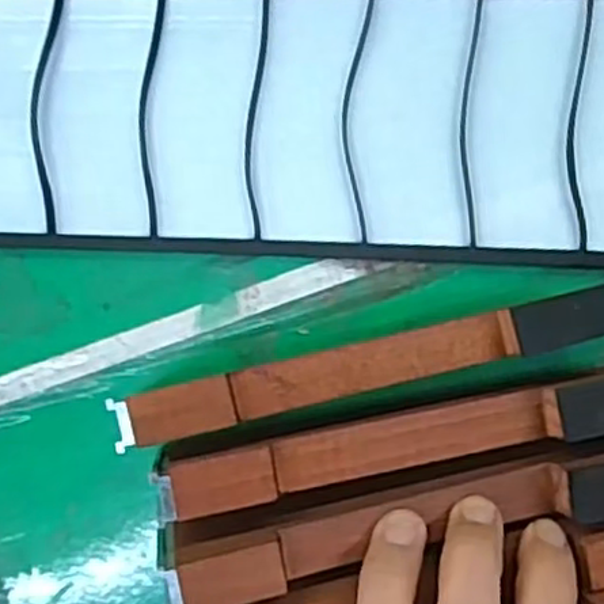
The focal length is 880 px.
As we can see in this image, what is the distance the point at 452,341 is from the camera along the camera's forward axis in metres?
0.258

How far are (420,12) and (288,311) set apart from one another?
0.113 m

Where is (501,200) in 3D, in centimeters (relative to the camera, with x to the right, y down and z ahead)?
(6.9, -3.5, 30.2)

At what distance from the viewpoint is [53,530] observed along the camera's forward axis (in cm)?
31.5

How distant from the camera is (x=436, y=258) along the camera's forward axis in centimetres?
30.5

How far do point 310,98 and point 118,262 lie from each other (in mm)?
89

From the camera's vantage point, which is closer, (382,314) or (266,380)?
(266,380)

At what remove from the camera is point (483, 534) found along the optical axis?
0.235 meters

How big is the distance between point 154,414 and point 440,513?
86mm

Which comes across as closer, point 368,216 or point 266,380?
point 266,380

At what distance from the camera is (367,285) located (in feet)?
1.008

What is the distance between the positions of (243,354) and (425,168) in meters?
0.091

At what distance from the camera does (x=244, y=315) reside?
31.1 cm

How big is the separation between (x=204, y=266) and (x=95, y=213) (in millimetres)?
43

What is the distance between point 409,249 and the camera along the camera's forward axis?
30.5 cm

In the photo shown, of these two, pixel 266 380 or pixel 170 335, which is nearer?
pixel 266 380

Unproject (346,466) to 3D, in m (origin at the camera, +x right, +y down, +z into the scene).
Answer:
(0.013, 0.047, 0.250)

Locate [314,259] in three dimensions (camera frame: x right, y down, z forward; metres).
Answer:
(0.004, -0.015, 0.308)

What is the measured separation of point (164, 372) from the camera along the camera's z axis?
1.031ft

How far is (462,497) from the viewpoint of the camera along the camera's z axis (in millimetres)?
251

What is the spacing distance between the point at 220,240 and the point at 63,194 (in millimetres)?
60
